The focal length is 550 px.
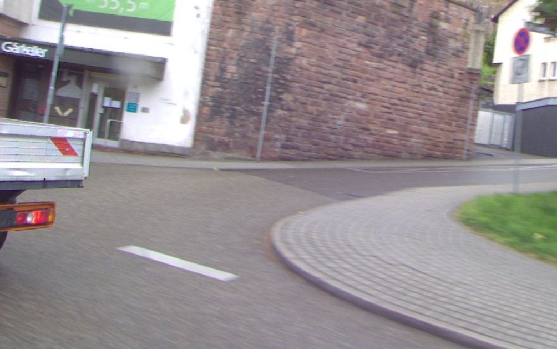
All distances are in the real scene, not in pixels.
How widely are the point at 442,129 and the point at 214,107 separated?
916 centimetres

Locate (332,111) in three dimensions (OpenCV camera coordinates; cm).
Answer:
(189, -212, 1904)

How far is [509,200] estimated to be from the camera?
9.95 m

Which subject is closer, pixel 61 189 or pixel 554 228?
pixel 61 189

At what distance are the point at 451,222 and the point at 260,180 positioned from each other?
556cm

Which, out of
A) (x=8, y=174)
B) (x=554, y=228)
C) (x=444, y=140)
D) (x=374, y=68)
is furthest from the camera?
(x=444, y=140)

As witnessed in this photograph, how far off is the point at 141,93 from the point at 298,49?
5.46 metres

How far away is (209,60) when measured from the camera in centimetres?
1814

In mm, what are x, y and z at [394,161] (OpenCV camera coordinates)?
(4391, -470, 20387)

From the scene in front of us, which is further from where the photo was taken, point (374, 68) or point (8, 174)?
point (374, 68)

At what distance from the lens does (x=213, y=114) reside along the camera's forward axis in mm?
18179

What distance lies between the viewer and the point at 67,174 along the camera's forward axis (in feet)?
14.4

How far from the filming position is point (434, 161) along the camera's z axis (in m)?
20.8

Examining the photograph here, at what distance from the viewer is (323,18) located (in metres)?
18.5

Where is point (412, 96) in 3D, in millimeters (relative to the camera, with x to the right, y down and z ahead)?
(5126, -2864, 20396)

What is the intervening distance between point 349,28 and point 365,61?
4.30 ft

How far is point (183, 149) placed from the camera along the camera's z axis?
18.7m

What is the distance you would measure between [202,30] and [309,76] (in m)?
3.85

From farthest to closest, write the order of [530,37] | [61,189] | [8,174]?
1. [530,37]
2. [61,189]
3. [8,174]

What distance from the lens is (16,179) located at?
13.3 ft

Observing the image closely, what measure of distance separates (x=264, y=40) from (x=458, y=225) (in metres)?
11.2

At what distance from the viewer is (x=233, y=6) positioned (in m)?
18.0

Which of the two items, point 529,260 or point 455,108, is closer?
point 529,260
